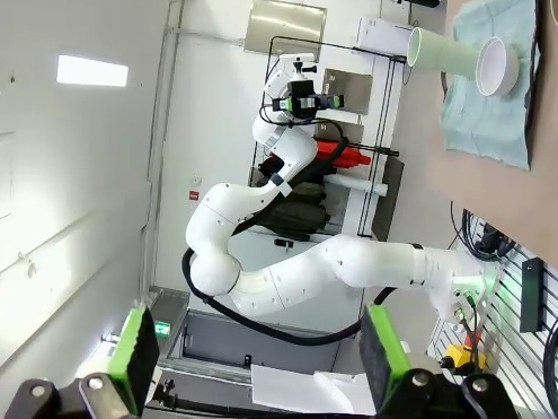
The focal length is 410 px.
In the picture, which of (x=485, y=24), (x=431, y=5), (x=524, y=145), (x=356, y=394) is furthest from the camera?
(x=431, y=5)

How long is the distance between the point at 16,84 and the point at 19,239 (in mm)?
779

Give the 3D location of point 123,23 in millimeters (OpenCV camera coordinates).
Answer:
(-1058, -1285, 2486)

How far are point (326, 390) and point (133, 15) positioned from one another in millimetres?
2725

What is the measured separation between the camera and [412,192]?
3.20m

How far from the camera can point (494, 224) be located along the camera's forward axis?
0.69 metres

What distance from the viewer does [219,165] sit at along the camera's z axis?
12.616ft

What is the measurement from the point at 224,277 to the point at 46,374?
206.9 centimetres

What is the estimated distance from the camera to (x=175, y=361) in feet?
12.09

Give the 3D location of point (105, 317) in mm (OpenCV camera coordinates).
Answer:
(-1410, 901, 3080)

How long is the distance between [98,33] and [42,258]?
1.40m

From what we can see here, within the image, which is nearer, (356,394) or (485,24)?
(485,24)

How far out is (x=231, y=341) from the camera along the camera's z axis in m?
4.41

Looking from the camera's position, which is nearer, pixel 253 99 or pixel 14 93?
pixel 14 93

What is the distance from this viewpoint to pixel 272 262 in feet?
13.51

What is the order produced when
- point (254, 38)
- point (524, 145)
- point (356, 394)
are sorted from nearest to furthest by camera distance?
point (524, 145) < point (356, 394) < point (254, 38)

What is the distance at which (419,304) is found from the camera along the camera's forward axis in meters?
2.74

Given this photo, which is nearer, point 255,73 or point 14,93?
point 14,93

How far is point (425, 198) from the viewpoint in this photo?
290.7cm

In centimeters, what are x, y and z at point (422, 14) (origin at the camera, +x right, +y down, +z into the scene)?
(124.3, -163.4, 307.3)

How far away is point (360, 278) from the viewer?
2.881ft

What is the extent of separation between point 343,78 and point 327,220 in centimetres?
136.0

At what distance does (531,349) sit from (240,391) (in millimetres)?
3001
